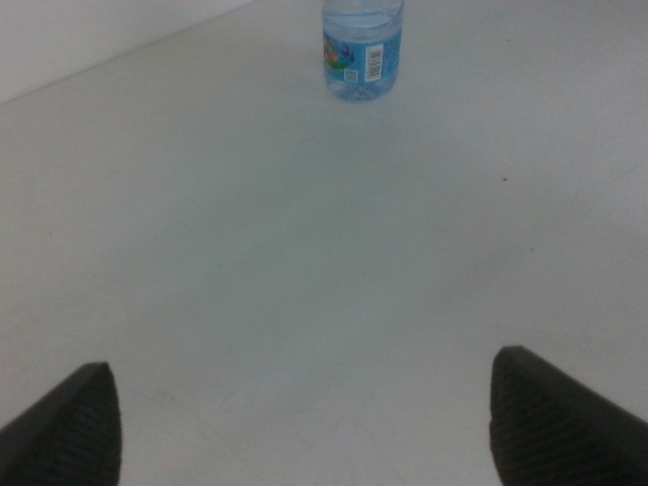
Query: How far does the bottle sit from the gripper fingertips in centimeters? Format: JSON
Result: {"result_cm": 41.4}
